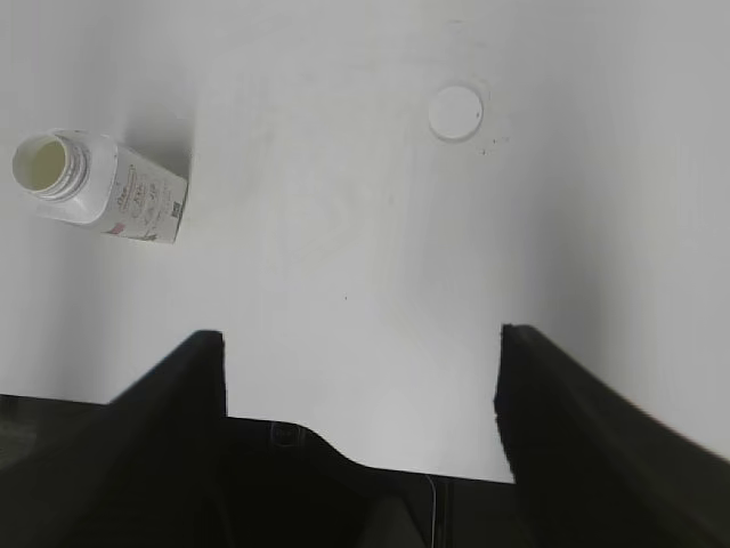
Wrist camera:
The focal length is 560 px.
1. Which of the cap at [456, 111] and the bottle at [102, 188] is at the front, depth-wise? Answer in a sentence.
The bottle is closest.
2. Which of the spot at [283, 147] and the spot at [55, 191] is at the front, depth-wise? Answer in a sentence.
The spot at [55, 191] is closest.
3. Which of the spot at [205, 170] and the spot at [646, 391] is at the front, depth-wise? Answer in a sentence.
The spot at [646, 391] is closest.
